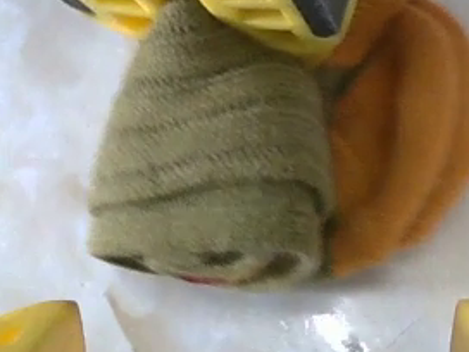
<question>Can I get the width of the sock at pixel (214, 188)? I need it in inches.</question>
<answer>1.9 in.</answer>
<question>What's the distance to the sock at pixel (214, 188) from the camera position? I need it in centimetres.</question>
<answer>13.3 cm.</answer>
